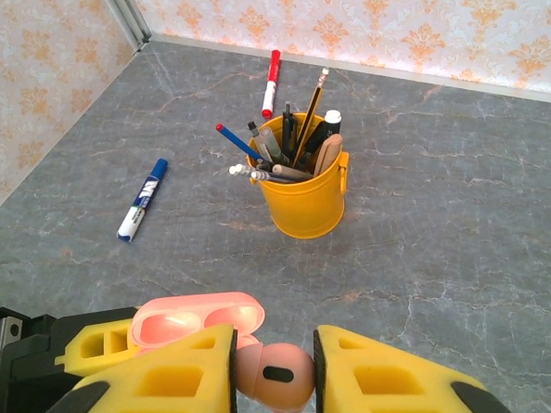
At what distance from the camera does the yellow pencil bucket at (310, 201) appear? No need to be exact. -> about 37 cm
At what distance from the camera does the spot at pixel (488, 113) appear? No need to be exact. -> about 48 cm
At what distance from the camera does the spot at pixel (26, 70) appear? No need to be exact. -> about 61 cm
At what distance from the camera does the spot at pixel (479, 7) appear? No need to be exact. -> about 45 cm
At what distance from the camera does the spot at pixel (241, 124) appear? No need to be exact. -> about 55 cm
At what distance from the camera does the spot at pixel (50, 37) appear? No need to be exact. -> about 63 cm
